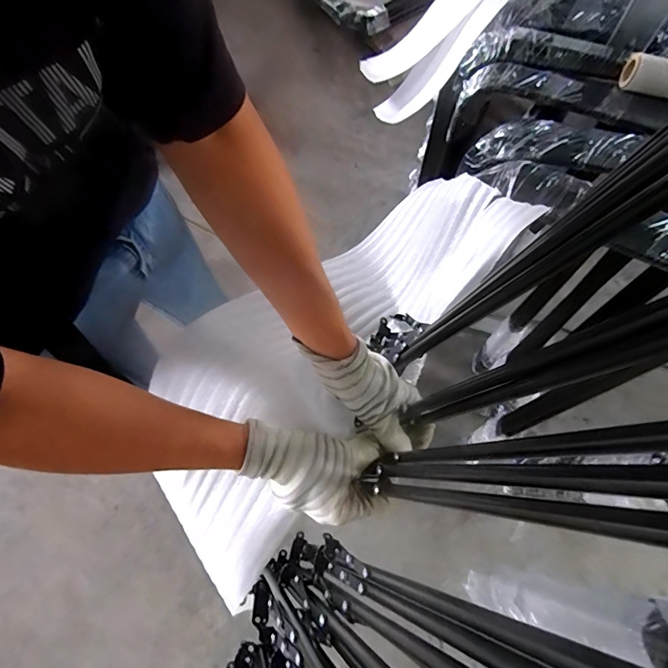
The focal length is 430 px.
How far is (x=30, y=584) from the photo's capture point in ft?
3.463

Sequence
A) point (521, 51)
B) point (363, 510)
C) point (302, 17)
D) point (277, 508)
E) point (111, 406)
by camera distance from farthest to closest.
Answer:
point (302, 17) → point (521, 51) → point (277, 508) → point (363, 510) → point (111, 406)

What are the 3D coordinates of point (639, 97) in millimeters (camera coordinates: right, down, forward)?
(378, -293, 529)

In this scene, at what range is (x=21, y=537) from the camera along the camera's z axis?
1.087 m

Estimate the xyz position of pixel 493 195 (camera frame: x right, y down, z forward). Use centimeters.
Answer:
(17.2, -15.0, 46.1)

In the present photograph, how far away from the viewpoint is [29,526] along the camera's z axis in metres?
1.096

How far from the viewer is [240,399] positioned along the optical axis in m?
0.393

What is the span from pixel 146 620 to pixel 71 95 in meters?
1.198

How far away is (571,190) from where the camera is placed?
0.464 meters

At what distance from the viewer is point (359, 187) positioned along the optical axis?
1.530m

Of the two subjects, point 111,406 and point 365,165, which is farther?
point 365,165

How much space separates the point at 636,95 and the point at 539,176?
0.190 m

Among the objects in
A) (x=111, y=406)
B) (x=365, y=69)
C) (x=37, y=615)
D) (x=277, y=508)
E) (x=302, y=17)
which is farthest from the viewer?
(x=302, y=17)

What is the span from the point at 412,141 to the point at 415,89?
915 millimetres

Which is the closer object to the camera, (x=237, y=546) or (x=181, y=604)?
(x=237, y=546)

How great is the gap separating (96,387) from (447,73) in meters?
0.649

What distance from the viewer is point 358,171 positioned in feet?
5.114

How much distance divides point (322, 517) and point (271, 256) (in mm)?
213

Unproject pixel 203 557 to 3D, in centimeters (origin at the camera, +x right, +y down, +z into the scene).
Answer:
(-15.9, 27.1, 51.8)

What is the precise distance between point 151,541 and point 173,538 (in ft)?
0.177

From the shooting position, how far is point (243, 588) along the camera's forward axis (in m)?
0.483

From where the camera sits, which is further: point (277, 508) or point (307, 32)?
point (307, 32)

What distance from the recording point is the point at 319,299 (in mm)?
344
